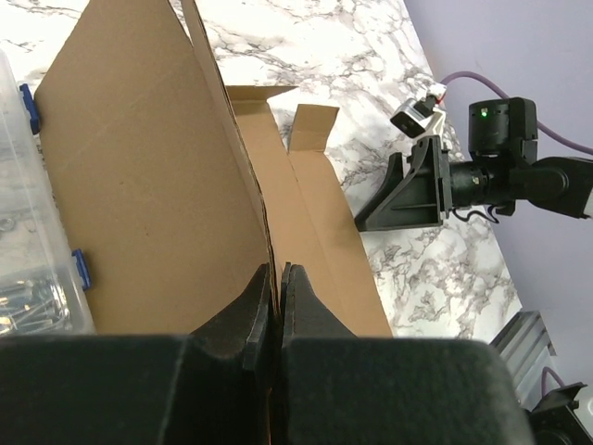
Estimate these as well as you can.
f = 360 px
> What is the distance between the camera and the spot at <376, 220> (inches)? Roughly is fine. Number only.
16
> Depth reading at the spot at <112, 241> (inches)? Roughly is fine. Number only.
9
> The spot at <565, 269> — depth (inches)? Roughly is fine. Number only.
26
